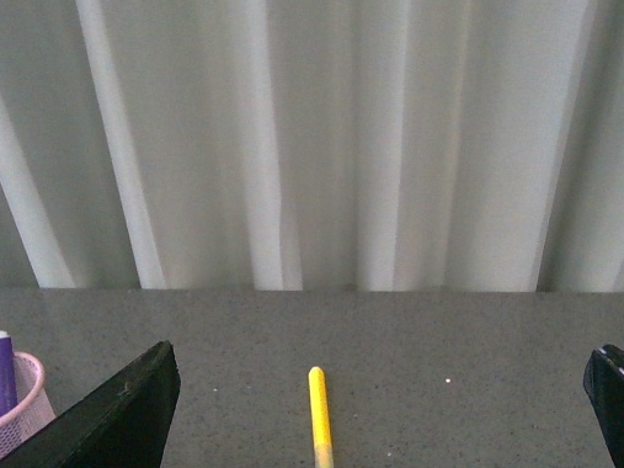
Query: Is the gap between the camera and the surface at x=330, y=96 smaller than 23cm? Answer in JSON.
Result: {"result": false}
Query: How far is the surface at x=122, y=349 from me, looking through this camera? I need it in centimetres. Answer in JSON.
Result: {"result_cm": 56.0}
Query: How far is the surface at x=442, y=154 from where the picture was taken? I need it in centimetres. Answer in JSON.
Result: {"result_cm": 59.2}
